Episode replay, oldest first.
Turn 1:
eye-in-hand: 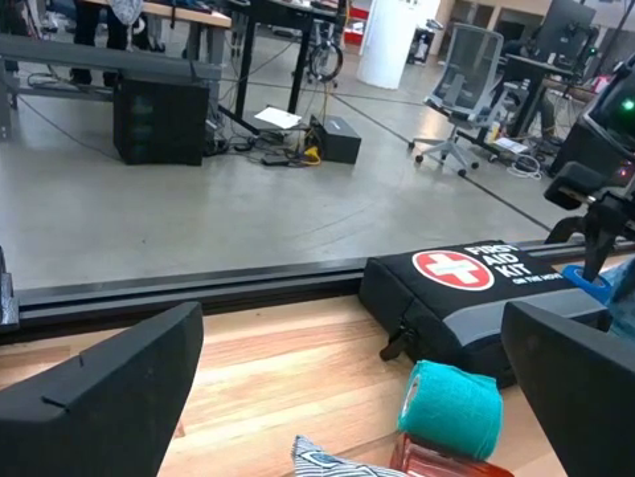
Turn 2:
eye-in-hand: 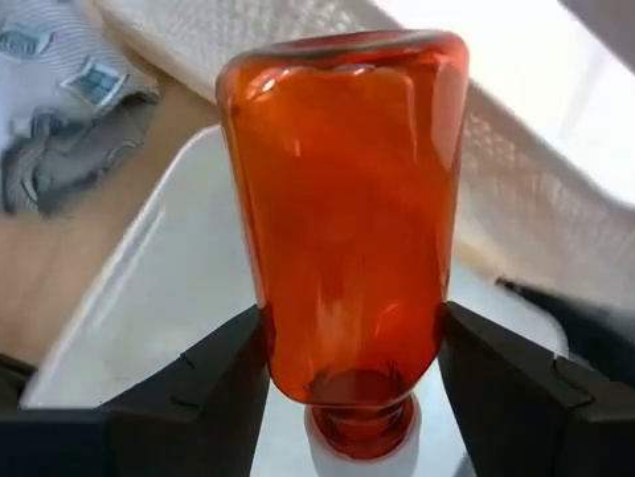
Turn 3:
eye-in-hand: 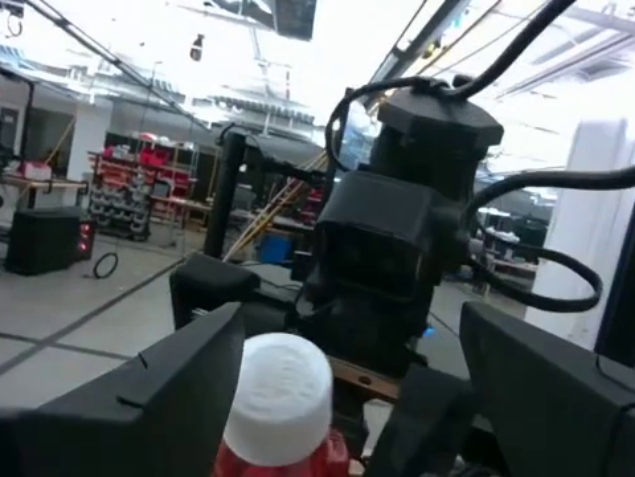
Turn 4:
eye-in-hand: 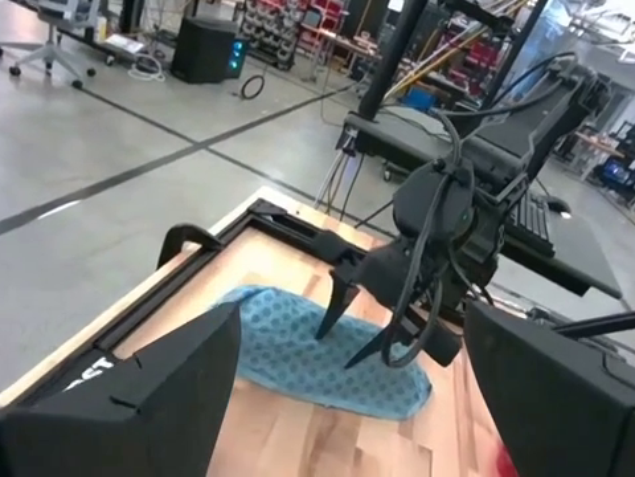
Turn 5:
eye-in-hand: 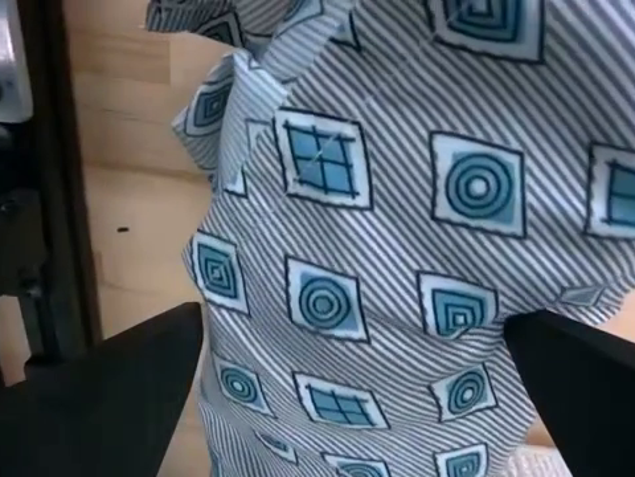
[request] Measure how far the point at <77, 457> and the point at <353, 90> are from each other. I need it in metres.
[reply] approximately 0.07 m
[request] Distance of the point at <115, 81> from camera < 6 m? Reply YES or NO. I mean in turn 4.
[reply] YES
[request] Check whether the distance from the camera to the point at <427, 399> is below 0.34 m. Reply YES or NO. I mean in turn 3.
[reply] YES
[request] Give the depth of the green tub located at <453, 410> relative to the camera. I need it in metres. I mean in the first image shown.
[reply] approximately 0.25 m
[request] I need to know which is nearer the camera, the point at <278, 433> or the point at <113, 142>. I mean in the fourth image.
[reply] the point at <278, 433>
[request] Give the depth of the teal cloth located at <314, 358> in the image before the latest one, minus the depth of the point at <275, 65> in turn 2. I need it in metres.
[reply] 0.41 m
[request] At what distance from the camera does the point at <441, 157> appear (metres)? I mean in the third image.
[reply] approximately 0.21 m
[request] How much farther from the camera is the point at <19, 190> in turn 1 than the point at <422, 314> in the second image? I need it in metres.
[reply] 1.96 m
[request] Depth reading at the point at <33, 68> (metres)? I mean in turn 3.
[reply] approximately 5.31 m
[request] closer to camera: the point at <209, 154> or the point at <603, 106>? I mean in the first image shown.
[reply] the point at <603, 106>
